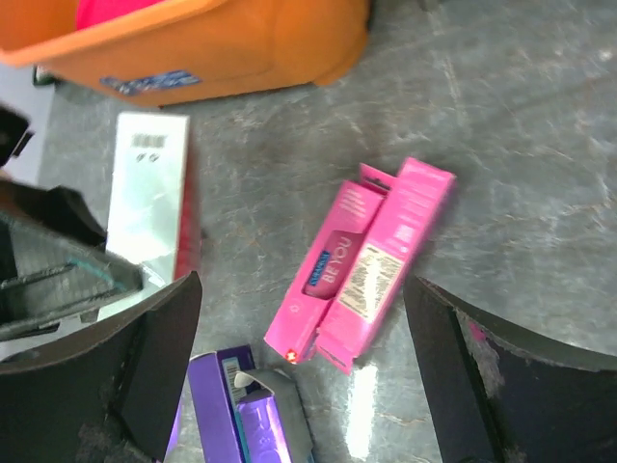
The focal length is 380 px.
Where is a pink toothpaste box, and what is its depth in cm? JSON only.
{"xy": [395, 238], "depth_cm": 28.9}
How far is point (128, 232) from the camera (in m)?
0.20
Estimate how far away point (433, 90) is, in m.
0.33
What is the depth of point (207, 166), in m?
0.44
